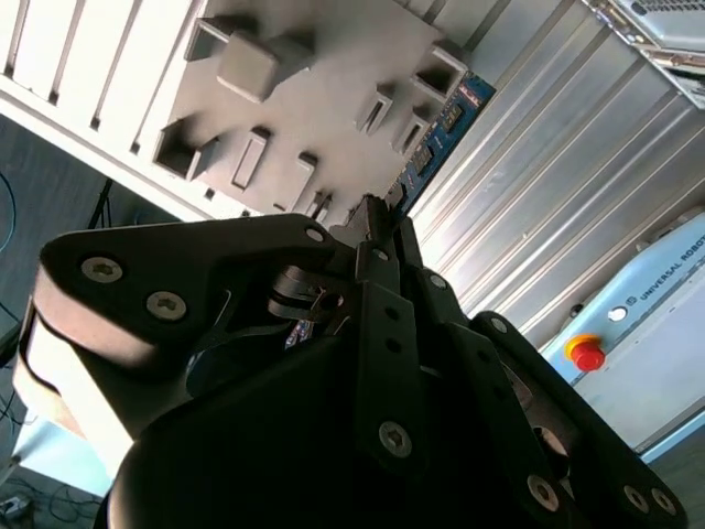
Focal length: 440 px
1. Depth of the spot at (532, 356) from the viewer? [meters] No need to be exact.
0.12m
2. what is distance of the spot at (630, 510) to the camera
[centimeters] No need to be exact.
8cm
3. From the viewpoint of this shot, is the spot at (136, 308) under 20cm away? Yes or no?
yes
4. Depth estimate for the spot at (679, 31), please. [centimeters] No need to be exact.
26cm
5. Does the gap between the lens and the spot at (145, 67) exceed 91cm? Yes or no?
no
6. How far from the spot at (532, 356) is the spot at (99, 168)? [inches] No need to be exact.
17in
